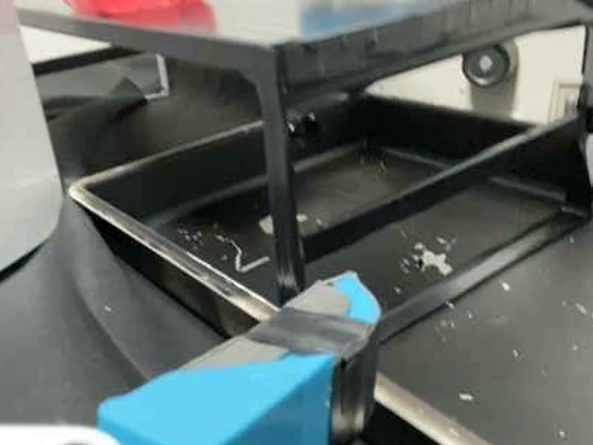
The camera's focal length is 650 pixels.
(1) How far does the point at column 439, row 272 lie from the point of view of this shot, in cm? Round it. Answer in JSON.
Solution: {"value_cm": 37}
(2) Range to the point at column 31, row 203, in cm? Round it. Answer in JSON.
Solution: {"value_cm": 41}
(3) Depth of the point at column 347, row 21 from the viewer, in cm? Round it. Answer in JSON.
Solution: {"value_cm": 26}
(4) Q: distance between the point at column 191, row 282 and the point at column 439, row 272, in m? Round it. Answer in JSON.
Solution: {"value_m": 0.14}
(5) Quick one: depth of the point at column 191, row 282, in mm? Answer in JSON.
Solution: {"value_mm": 319}
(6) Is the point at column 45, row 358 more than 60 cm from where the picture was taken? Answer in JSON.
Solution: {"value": false}
